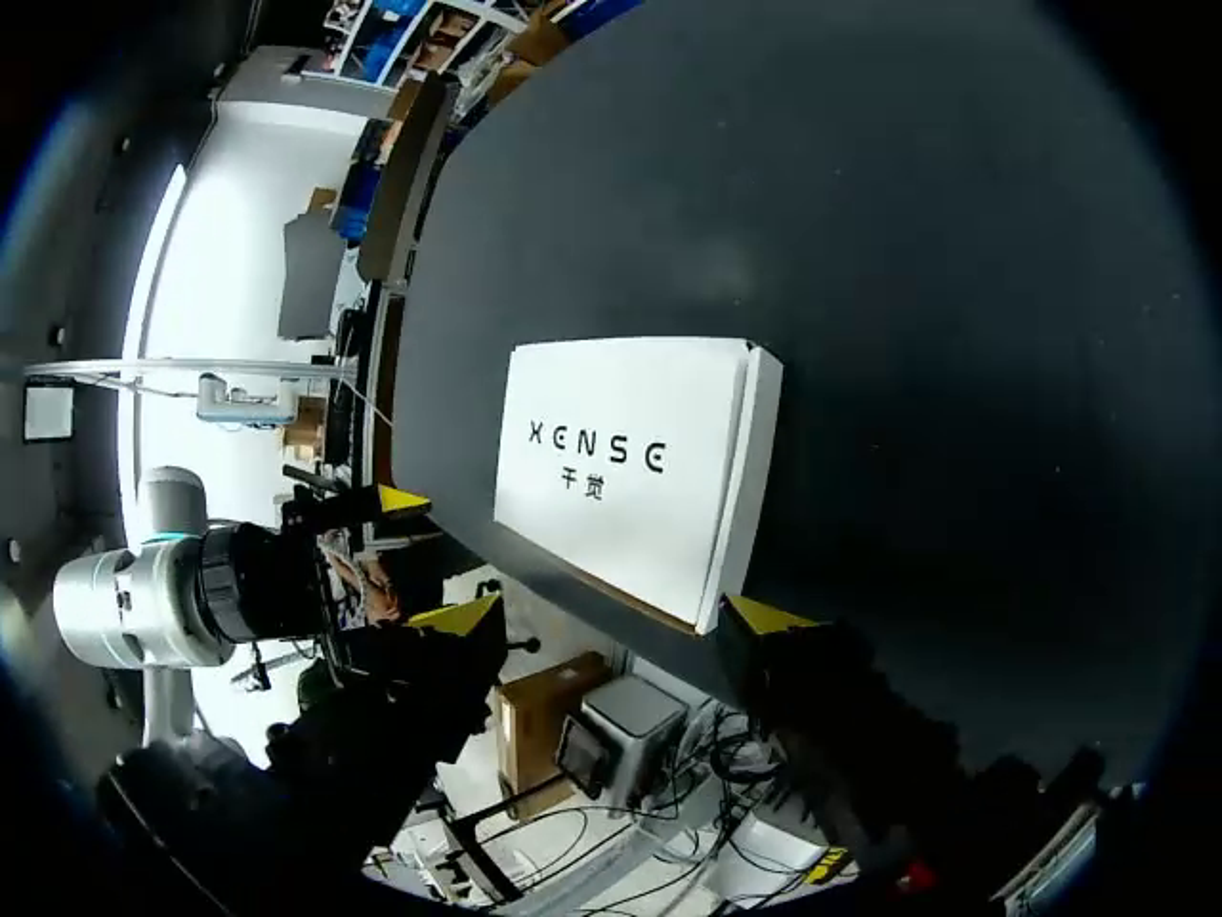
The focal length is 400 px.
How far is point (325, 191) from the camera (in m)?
1.94
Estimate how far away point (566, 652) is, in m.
1.49
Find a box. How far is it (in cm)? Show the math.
Location: (631, 467)
Opposite edges: (611, 590), (650, 337)
Size in pixels = sqrt((650 - 611)**2 + (590 - 337)**2) = 256 px
True size ~ 13.5 cm
Depth = focal length * true size / size in pixels = 400 * 13.5 / 256 = 21.1 cm
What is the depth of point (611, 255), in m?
0.28
